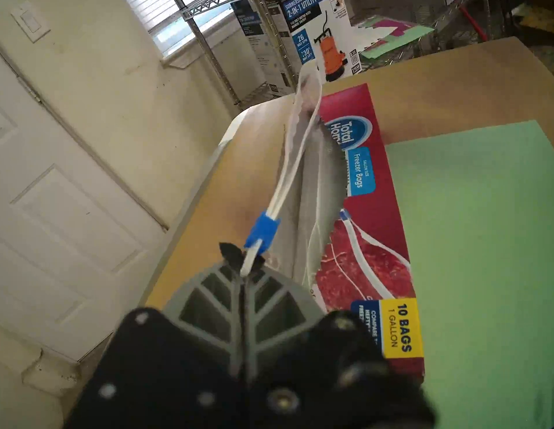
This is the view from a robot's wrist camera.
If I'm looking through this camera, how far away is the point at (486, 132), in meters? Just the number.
0.266
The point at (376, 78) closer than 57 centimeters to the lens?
yes
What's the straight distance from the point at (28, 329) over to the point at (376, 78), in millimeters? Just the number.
1554
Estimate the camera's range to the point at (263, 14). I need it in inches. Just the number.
21.2
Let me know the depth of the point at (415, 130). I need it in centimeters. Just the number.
31.1
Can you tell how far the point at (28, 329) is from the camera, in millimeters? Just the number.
1020
